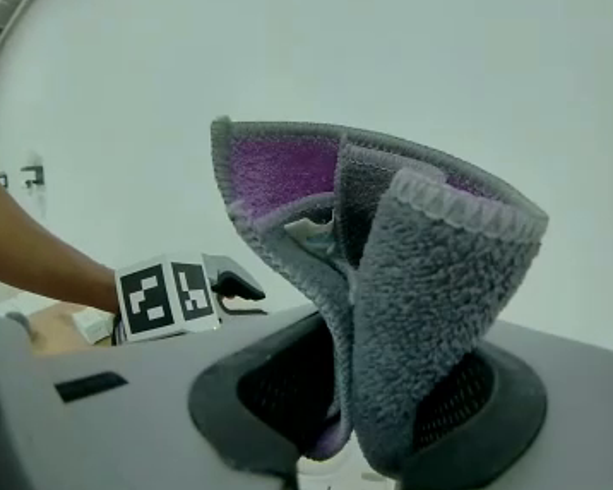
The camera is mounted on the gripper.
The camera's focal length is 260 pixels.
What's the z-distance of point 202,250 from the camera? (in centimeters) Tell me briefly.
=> The estimated depth of point 202,250 from the camera is 72.9 cm.
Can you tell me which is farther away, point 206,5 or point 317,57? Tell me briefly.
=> Checking point 206,5 against point 317,57, the farther from the camera turns out to be point 206,5.
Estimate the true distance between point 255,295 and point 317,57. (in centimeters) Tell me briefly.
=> The direct distance between point 255,295 and point 317,57 works out to 49.2 cm.
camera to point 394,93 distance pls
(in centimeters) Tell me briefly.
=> Point 394,93 sits 43.6 cm from the camera.
